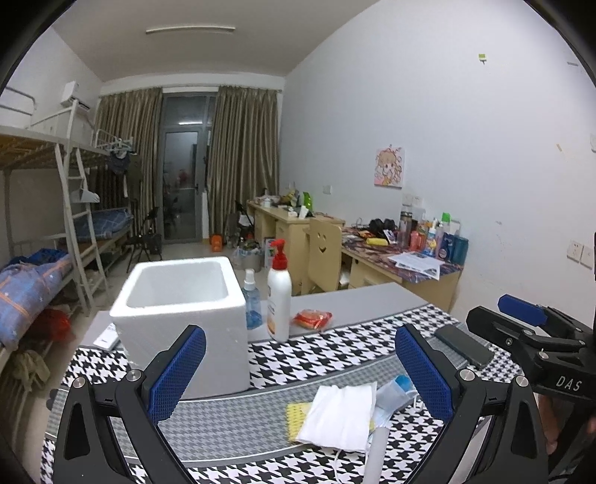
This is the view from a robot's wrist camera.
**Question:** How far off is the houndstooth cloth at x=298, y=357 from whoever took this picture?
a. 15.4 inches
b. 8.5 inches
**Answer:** a.

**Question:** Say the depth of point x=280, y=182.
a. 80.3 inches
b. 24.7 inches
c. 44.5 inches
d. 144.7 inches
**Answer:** d.

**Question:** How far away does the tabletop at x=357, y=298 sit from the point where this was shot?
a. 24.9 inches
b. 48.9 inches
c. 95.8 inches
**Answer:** a.

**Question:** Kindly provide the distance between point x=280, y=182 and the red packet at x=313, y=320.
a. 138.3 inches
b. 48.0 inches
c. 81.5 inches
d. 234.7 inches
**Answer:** a.

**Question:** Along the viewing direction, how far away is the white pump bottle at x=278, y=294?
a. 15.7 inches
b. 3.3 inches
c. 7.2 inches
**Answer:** a.

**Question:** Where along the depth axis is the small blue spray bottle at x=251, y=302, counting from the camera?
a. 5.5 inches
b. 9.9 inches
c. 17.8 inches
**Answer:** c.

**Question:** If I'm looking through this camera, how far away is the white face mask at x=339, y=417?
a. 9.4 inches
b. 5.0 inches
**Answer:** a.

